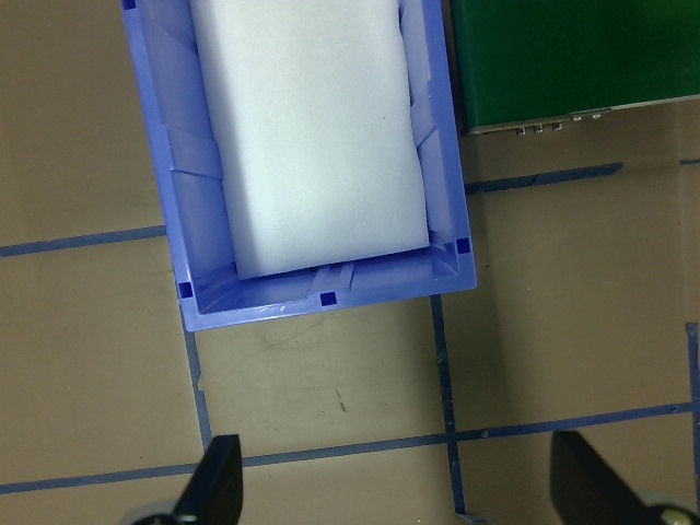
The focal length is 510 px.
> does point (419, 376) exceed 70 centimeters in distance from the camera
No.
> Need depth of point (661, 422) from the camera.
52.1 centimeters.
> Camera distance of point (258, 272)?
47.3 centimeters.
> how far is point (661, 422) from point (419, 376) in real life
25.5 centimeters.
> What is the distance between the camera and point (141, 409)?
53.3 centimeters.
